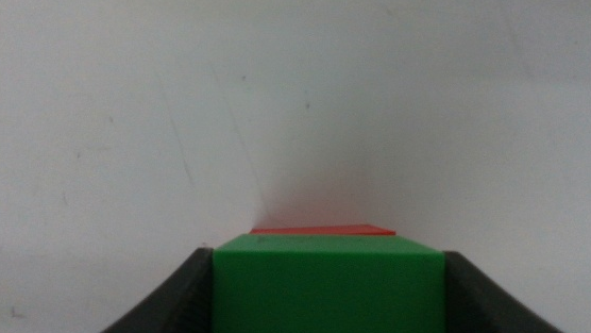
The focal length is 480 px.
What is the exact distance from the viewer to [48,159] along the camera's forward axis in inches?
7.80

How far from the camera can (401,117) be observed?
0.691 ft

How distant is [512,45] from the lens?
218 millimetres

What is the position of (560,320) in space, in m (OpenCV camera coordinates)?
(0.112, 0.065, 0.205)

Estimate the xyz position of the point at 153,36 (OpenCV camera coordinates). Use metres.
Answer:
(-0.061, -0.056, 0.207)

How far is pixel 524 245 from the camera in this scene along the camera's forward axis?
20.8 cm

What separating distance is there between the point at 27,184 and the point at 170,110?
0.214 ft

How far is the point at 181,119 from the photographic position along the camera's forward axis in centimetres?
20.4

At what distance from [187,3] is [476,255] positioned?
0.165 meters

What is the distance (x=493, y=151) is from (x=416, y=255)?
121 mm

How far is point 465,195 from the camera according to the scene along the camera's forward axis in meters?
0.208

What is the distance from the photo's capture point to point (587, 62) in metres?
0.220

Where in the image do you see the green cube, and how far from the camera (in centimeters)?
(327,294), 10.5 centimeters

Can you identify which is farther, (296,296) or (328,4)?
(328,4)

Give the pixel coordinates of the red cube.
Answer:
[323,231]

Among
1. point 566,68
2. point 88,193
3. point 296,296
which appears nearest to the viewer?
point 296,296

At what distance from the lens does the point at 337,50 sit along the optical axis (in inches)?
8.37

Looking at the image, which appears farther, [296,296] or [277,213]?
[277,213]

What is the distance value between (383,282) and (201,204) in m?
0.112
